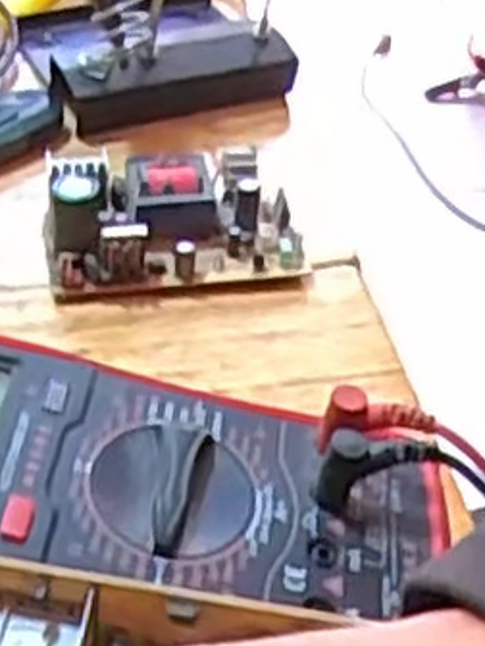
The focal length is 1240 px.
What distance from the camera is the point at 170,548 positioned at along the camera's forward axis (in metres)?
0.329

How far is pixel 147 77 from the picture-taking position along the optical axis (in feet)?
1.757

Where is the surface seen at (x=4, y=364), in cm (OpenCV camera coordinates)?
(-7.0, 1.2, 36.5)

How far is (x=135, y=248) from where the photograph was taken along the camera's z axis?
1.511 ft

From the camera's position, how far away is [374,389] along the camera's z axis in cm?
45.0

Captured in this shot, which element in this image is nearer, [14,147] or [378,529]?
[378,529]

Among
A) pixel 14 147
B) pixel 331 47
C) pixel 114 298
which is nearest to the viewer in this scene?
pixel 114 298

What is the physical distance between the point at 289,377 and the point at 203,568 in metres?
0.125

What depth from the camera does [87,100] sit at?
0.532m

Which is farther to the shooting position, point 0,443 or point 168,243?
point 168,243

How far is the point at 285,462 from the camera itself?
35.9 centimetres

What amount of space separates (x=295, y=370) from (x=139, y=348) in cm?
5.6

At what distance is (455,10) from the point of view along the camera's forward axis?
1.613 m

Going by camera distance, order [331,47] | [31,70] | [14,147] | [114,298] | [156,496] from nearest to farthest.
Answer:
[156,496] → [114,298] → [14,147] → [31,70] → [331,47]

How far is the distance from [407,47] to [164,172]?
124.5 centimetres

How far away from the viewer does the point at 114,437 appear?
0.353m

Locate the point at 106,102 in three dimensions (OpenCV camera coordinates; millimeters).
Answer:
(-59, -97, 535)

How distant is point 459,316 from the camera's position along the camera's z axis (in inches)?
58.69

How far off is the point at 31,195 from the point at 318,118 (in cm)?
131.5

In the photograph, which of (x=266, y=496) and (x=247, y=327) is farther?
(x=247, y=327)

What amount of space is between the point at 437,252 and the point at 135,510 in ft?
4.059

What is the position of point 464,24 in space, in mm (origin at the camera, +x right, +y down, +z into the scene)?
(289, -389, 1600)

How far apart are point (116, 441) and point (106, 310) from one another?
111mm
